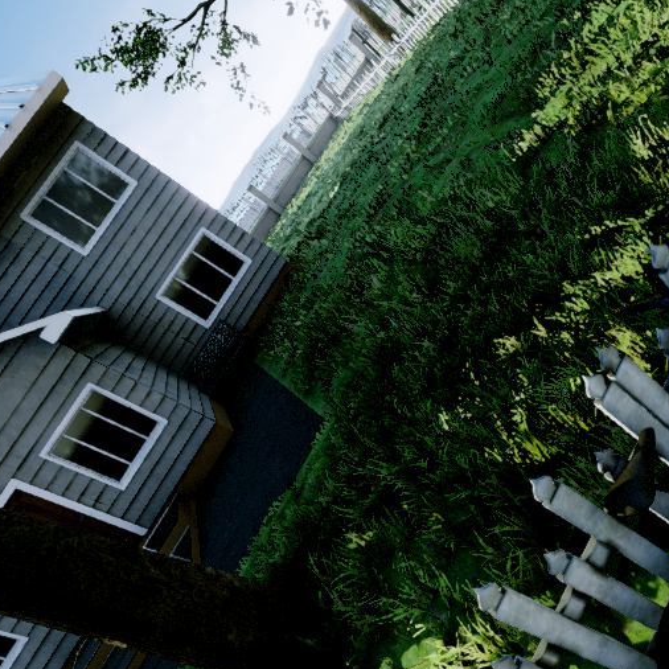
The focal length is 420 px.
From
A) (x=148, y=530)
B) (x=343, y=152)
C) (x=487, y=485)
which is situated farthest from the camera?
(x=343, y=152)

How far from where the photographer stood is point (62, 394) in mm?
6800

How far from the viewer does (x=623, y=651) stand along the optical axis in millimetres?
1509

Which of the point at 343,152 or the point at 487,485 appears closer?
the point at 487,485

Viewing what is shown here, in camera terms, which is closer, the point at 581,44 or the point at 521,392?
the point at 521,392

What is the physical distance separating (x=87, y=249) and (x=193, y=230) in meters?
2.26

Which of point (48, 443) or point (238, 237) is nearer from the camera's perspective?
point (48, 443)

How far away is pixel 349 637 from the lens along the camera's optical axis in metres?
2.73

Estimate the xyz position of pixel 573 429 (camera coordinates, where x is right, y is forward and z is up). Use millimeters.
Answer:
(1344, 2354, -532)

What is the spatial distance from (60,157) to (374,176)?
677 cm

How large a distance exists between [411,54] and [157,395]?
14.8 metres

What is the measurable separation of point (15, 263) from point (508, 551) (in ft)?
34.1

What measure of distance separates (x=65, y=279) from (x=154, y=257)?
185 centimetres

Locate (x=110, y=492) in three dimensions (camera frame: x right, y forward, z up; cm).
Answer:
(-375, 716, -265)

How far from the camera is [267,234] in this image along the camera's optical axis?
22167 mm

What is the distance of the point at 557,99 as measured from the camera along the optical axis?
475cm

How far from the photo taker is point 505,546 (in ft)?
8.06

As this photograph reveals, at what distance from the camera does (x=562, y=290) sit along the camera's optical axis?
315 cm

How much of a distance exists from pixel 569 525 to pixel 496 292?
6.69ft

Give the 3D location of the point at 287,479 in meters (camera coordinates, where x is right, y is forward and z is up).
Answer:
(-0.56, 5.07, -1.73)

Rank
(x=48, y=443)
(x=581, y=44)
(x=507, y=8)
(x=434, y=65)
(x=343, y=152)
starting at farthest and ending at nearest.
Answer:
1. (x=343, y=152)
2. (x=434, y=65)
3. (x=507, y=8)
4. (x=48, y=443)
5. (x=581, y=44)

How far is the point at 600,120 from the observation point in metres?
3.88

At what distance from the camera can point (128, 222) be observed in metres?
9.60
